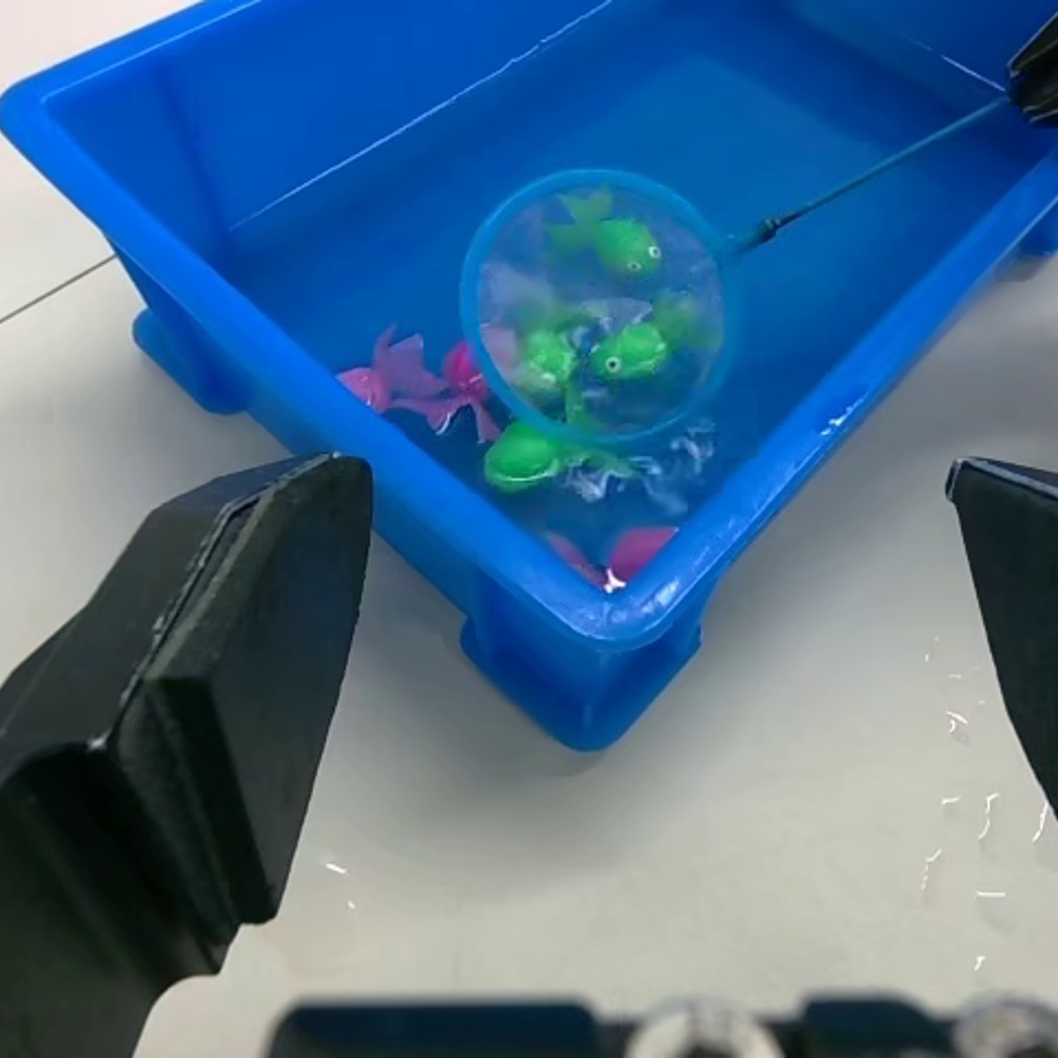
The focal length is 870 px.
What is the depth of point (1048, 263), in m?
0.324
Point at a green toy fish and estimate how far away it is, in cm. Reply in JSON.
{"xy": [521, 461], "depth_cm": 22.0}
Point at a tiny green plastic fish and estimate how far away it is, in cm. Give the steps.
Location: (633, 353)
Edge pixels: (596, 373), (665, 338)
Size in the image = sqrt((665 - 596)**2 + (373 - 338)**2) = 77 px
Actual size ~ 2.0 cm
Distance from the camera = focal length * actual size / size in the image = 870 * 2.0 / 77 = 22.6 cm
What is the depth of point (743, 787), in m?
0.220
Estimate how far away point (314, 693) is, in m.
0.079
